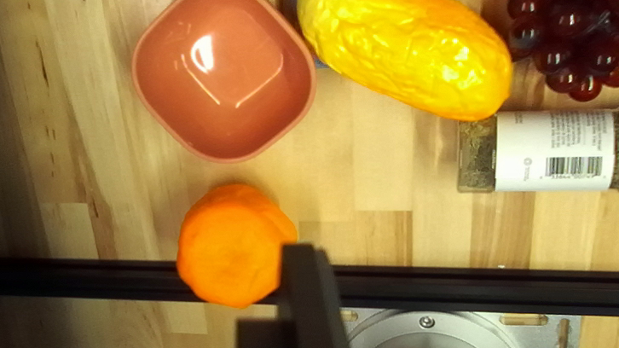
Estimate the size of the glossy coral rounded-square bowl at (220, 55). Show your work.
Actual size ≈ 9.5 cm
Edge pixels: (165, 9), (282, 135)
Size in pixels = sqrt((282 - 165)^2 + (135 - 9)^2) = 172 px
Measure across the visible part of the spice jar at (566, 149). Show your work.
Actual size ≈ 4.1 cm
Edge pixels: (566, 112), (567, 190)
Size in pixels = sqrt((567 - 566)^2 + (190 - 112)^2) = 78 px
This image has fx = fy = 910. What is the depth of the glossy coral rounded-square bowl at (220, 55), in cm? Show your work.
Distance from the camera = focal length * actual size / size in pixels = 910 * 9.5 / 172 = 50.3 cm
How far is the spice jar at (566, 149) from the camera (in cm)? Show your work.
Distance from the camera = focal length * actual size / size in pixels = 910 * 4.1 / 78 = 47.8 cm
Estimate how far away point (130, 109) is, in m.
0.56
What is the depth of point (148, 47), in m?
0.51
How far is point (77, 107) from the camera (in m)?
0.57
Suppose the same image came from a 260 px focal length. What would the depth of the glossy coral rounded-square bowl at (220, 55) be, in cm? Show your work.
Distance from the camera = focal length * actual size / size in pixels = 260 * 9.5 / 172 = 14.4 cm
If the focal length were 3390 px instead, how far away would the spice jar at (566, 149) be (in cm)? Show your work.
Distance from the camera = focal length * actual size / size in pixels = 3390 * 4.1 / 78 = 178.2 cm
